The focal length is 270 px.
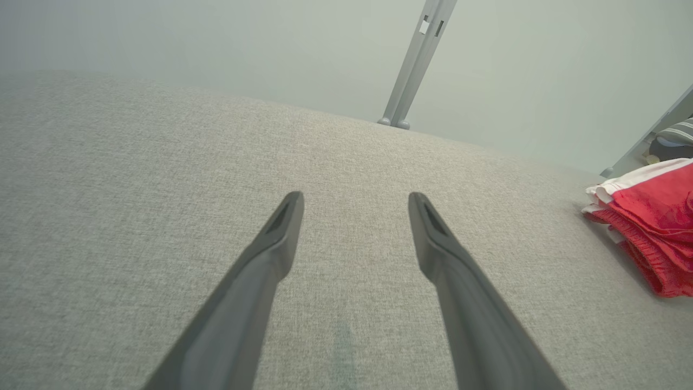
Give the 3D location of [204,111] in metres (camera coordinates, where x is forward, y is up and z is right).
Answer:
(0.268, 0.078, -0.145)

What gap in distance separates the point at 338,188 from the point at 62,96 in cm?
26.9

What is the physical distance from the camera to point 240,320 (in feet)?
0.206

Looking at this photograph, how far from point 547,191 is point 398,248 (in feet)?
0.908

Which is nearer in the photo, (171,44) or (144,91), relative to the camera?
(144,91)

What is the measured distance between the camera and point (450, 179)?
11.56 inches

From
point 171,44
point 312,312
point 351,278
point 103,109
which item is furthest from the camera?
point 171,44

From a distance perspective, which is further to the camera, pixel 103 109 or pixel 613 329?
pixel 103 109

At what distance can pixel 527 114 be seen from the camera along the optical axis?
0.774m

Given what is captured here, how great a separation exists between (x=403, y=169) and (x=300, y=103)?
0.448 meters

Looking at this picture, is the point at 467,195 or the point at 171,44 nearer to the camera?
the point at 467,195

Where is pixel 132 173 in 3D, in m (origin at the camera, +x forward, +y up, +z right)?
(0.183, 0.010, -0.152)

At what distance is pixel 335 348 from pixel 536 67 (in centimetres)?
84.1

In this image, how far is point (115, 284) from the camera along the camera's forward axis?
0.423 feet

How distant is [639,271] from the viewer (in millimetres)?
269

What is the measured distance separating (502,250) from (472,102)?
610mm

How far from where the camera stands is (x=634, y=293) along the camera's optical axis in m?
0.239

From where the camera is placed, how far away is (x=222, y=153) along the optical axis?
22.4 centimetres

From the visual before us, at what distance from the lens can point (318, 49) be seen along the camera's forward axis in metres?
0.574

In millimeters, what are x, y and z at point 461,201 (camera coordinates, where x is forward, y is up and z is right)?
(265, -14, 115)

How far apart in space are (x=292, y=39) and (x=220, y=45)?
148mm

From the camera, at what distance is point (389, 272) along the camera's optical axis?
0.178m

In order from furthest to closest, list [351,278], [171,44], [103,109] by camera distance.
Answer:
[171,44], [103,109], [351,278]
